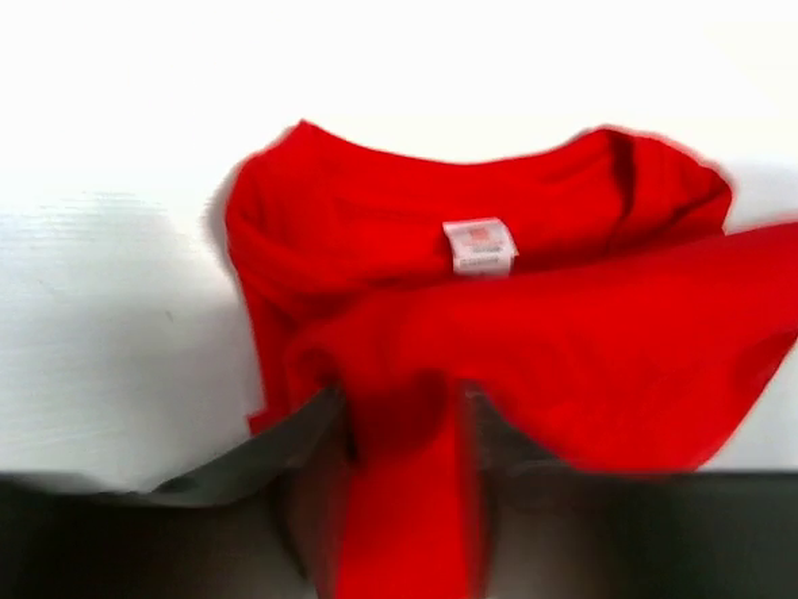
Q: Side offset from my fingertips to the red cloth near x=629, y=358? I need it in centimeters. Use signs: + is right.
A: +9.4
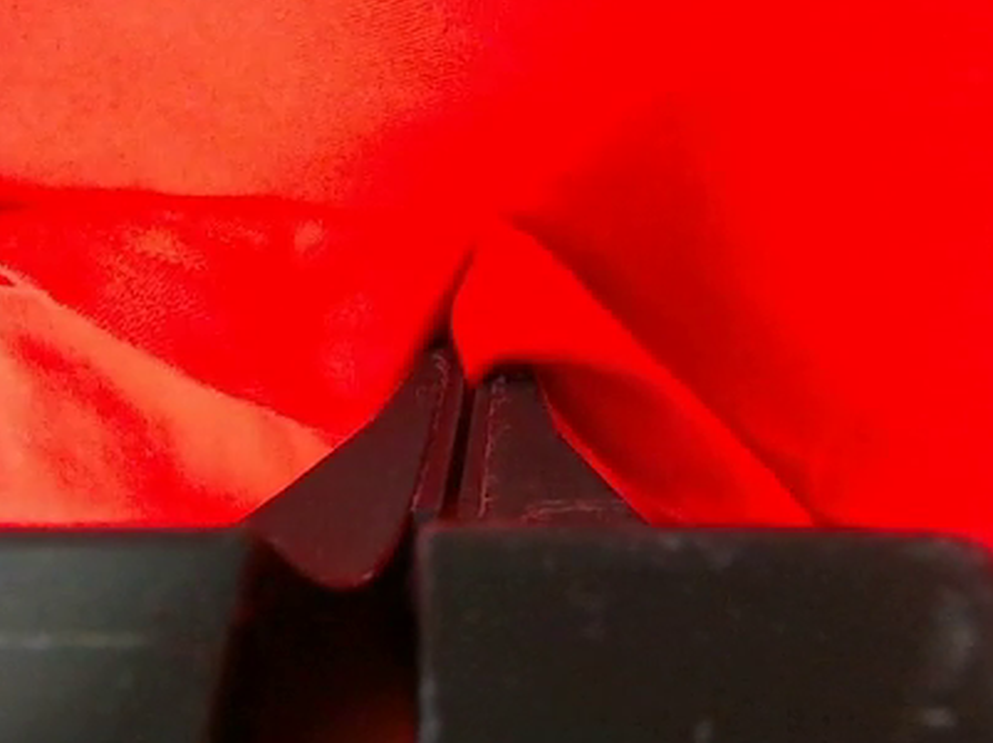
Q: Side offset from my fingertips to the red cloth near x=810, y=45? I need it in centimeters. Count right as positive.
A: +4.3
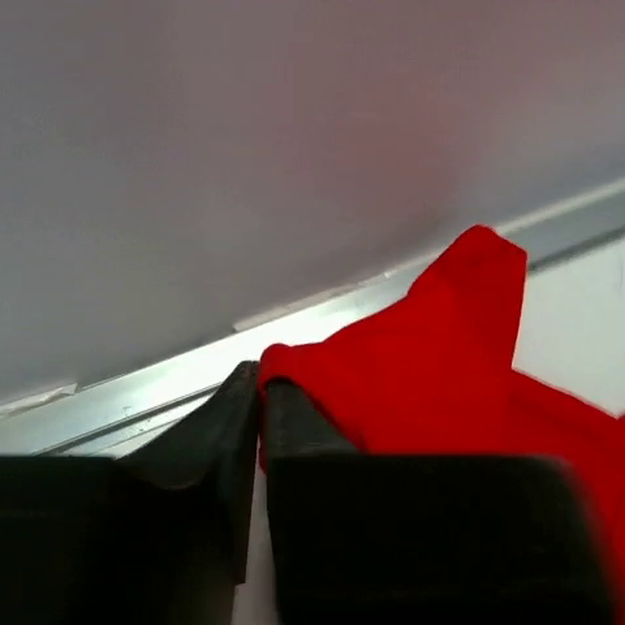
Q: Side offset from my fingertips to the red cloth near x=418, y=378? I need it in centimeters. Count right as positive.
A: +5.5
